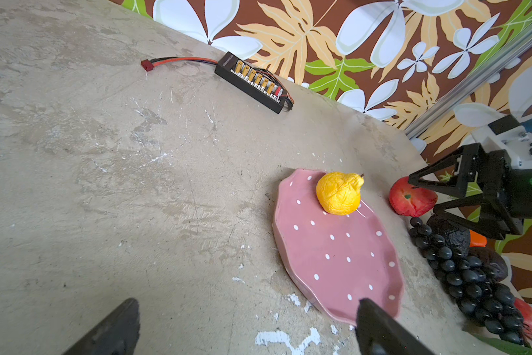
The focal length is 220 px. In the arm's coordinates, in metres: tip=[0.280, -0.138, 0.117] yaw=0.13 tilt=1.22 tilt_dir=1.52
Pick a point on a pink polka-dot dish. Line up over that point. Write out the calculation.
Pink polka-dot dish: pixel (336, 265)
Going straight down, the gripper lands at: (186, 345)
Error right in the image ≈ 0.164 m
Error up in the image ≈ 0.082 m
Image right, in the arm's axes = (cos(yaw), sin(yaw)) = (cos(0.13), sin(0.13)) = (0.992, 0.130)
Image up, in the arm's axes = (-sin(yaw), cos(yaw)) = (-0.130, 0.992)
Move = error right × image right + error up × image up = 0.164 × (0.992, 0.130) + 0.082 × (-0.130, 0.992) = (0.152, 0.103) m
Goal = tip + move = (0.280, -0.138) + (0.152, 0.103) = (0.432, -0.035) m
Length of the move = √(0.152² + 0.103²) = 0.184 m
Lined up before moving (within 0.02 m)? 0.184 ≥ 0.02, so no
